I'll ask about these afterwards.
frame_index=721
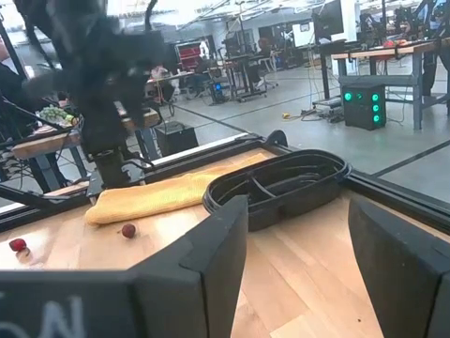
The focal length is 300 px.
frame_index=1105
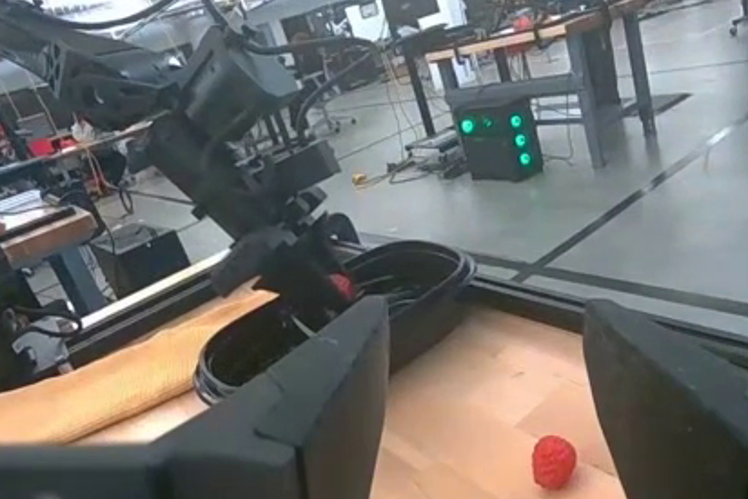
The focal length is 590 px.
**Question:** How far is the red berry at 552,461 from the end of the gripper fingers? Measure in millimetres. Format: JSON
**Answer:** {"estimate_mm": 229}

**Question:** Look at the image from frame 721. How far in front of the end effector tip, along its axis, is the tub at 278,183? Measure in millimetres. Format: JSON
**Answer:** {"estimate_mm": 401}

